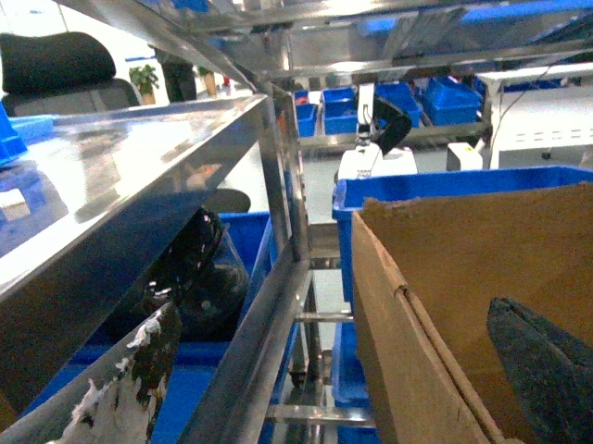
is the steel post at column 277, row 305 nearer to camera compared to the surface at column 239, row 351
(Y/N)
N.

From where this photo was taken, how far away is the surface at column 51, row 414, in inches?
About 2.5 inches.

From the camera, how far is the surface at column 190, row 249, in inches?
About 28.3 inches.

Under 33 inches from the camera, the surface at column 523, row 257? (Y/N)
Y.

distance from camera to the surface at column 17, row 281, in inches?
About 6.4 inches.

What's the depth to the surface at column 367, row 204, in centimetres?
About 35.1 centimetres.

